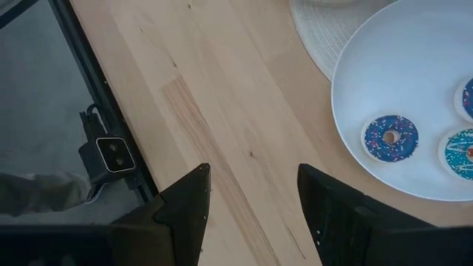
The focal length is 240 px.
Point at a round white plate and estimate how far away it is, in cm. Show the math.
Position in the image: (404, 65)
Edges: (332, 100), (452, 100)
Span in pixels = 452 - 332 = 120 px
Physical span ~ 11.7 cm
Depth = focal length * physical span / span in pixels = 240 * 11.7 / 120 = 23.4 cm
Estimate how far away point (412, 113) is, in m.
0.239
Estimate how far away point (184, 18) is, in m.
0.301
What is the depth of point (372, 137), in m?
0.230
